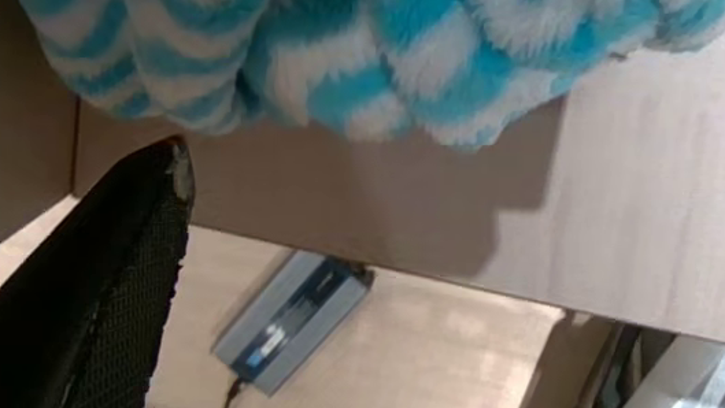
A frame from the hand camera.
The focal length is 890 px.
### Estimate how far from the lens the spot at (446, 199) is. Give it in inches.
10.3 in.

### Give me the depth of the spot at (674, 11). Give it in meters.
0.132 m.

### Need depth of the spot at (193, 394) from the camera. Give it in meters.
1.188 m.

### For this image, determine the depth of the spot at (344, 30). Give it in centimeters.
16.0 cm.

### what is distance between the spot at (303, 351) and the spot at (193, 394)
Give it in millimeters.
172 mm.

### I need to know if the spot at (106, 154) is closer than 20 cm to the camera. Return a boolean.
False

